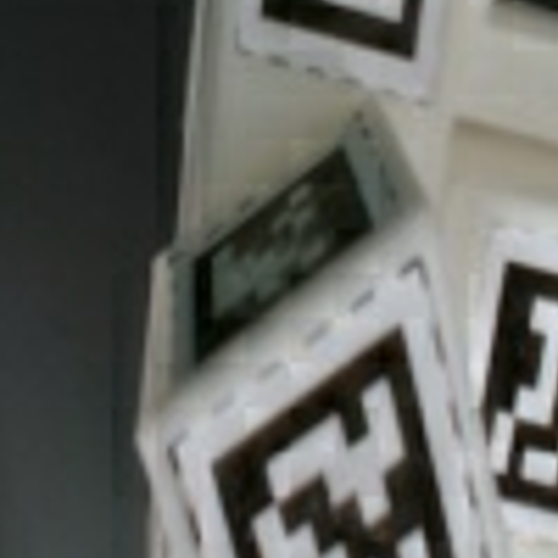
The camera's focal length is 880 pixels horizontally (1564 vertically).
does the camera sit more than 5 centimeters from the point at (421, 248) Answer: Yes.
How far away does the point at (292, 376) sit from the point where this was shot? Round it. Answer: 8 centimeters.
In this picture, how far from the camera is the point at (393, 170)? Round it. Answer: 9 centimeters.
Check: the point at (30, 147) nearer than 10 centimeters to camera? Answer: No.
